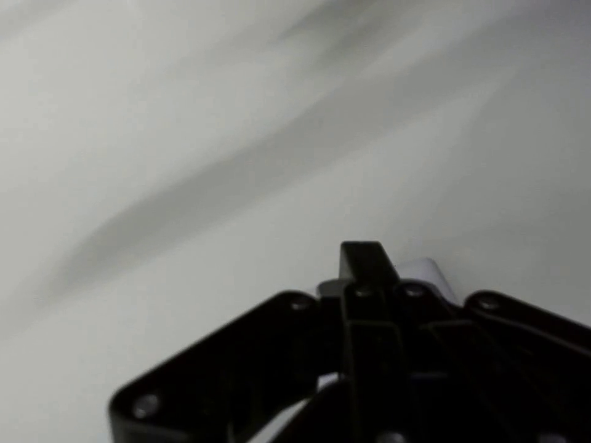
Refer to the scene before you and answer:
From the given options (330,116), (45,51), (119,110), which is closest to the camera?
(330,116)

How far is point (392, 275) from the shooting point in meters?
0.142

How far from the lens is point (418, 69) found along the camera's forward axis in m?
0.303

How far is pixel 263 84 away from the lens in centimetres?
33.1

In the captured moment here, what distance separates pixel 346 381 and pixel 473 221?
0.148 metres

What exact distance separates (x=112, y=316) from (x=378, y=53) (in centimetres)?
25.0

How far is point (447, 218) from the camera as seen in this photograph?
219 mm

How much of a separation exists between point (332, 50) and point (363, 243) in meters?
0.224

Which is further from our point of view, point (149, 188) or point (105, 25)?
point (105, 25)

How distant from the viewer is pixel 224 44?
0.391 meters

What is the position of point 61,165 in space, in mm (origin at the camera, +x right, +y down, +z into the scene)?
(-164, -40, 311)

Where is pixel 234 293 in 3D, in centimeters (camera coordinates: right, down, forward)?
(-2.9, 3.4, 21.1)

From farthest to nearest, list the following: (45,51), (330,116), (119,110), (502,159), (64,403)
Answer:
(45,51) → (119,110) → (330,116) → (502,159) → (64,403)

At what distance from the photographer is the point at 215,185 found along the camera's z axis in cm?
26.3

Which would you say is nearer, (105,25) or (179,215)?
(179,215)

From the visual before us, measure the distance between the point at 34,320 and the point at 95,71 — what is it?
262 millimetres

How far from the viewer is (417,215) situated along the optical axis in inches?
8.79

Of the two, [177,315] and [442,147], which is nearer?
[177,315]

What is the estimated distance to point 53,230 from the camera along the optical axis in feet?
0.869

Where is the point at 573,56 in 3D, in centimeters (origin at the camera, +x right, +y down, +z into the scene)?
(16.7, -9.9, 27.9)

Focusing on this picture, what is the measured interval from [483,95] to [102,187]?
0.241 meters

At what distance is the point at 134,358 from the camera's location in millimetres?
198

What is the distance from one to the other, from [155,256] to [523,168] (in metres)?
0.193
